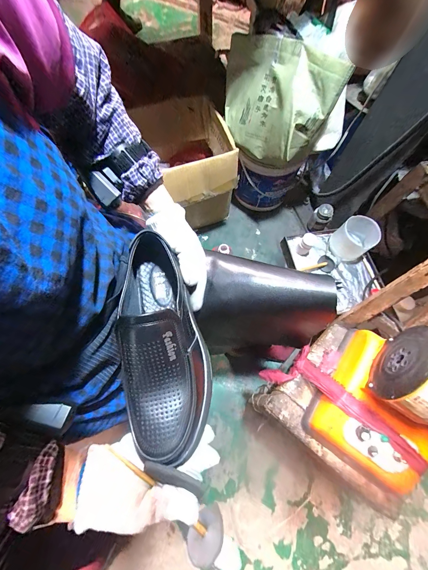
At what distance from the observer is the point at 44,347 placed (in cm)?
24.2

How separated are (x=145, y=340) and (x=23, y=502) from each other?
0.17 m

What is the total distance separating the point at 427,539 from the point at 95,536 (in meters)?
0.91

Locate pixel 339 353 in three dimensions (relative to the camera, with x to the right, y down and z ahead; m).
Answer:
(0.268, 0.146, 0.512)

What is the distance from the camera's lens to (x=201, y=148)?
2.859ft

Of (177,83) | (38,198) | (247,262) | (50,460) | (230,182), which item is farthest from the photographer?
(177,83)

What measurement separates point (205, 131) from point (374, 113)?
0.49m

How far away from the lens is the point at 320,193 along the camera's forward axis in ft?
2.95

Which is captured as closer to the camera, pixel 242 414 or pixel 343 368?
pixel 343 368

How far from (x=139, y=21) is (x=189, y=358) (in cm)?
231.9

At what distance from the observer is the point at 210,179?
0.70m

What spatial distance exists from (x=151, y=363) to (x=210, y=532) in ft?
0.64

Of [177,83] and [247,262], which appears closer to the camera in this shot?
[247,262]

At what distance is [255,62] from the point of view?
0.60 m

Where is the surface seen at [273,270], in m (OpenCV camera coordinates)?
(0.103, -0.026, 0.415)

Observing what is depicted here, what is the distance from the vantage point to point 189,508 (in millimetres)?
236

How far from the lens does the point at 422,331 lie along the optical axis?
0.37 meters

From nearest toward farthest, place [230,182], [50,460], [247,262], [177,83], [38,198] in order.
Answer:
[38,198] → [50,460] → [247,262] → [230,182] → [177,83]

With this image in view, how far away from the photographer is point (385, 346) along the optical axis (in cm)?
42.7

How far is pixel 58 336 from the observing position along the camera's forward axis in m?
0.25

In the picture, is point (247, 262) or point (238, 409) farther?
point (238, 409)

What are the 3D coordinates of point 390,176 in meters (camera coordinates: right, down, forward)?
(0.462, -0.285, 0.629)

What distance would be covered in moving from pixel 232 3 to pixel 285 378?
83.89 inches
